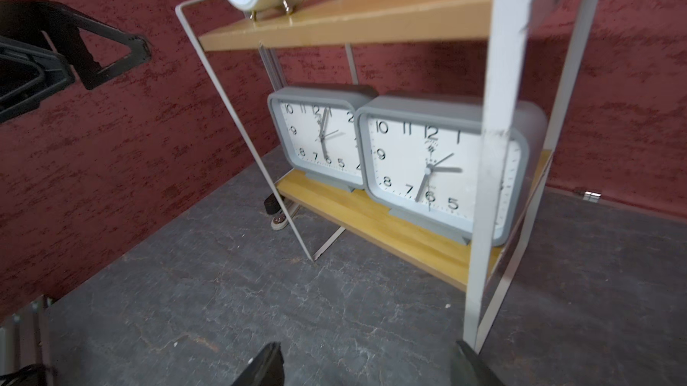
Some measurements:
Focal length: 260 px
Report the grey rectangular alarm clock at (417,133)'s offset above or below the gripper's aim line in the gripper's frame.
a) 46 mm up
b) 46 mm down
a
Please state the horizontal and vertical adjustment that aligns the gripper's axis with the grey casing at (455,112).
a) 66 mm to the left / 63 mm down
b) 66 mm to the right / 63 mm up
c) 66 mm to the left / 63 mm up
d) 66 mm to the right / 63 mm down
b
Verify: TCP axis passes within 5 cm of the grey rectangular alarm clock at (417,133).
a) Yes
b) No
b
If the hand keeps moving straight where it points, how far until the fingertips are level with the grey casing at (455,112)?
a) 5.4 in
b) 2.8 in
a
